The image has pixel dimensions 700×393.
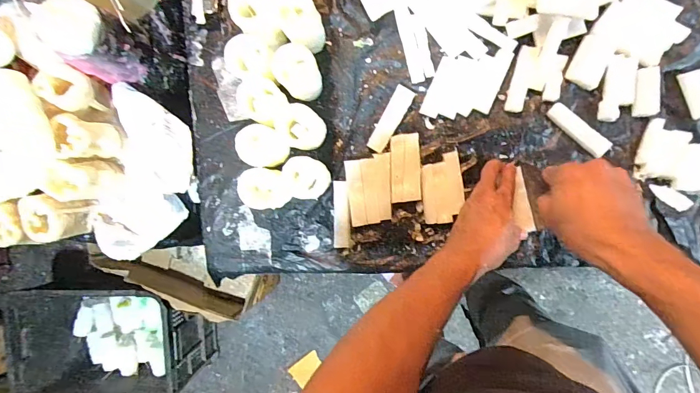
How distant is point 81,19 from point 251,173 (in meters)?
0.283

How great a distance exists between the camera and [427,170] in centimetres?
57.1

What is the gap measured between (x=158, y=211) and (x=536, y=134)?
579 millimetres

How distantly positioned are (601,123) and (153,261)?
1.265 meters

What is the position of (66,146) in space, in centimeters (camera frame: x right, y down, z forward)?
(-39.5, -7.0, 55.3)

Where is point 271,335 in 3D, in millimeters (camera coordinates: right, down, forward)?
(-290, 510, 1453)

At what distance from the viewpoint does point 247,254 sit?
2.039ft

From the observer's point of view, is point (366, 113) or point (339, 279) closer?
point (366, 113)

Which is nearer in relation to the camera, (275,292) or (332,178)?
(332,178)

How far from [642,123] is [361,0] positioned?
1.393 ft

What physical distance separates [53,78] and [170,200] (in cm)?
22.8

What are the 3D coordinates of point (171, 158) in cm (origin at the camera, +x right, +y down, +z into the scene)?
(-27.1, -5.7, 60.2)

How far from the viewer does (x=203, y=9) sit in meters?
0.593

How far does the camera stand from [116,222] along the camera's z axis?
625 millimetres

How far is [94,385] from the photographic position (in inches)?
62.00

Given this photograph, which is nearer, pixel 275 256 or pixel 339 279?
pixel 275 256

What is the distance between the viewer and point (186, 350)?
1.278m

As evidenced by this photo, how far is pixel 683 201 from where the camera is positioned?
53.5cm

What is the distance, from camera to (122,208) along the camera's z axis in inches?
24.51

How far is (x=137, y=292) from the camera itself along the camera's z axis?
3.668ft

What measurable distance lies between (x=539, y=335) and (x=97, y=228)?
28.13 inches
